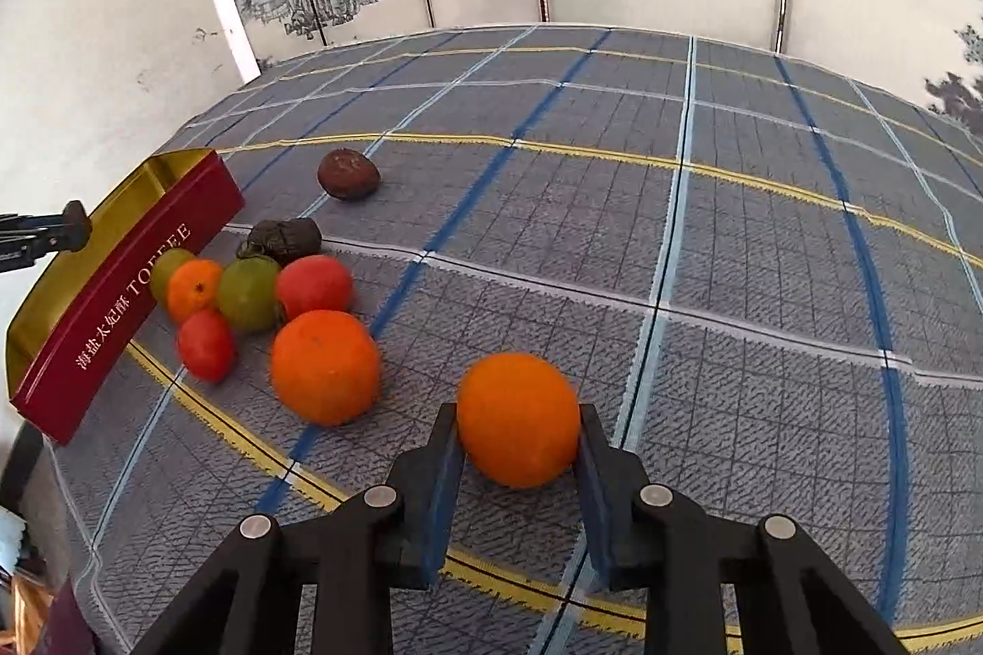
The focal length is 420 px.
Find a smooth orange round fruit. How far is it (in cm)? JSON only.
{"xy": [518, 418], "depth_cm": 9.6}
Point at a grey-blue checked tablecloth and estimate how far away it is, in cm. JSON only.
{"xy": [759, 268], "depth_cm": 16.4}
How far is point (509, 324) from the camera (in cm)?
16.1
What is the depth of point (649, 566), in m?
0.06
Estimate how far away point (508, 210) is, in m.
0.21
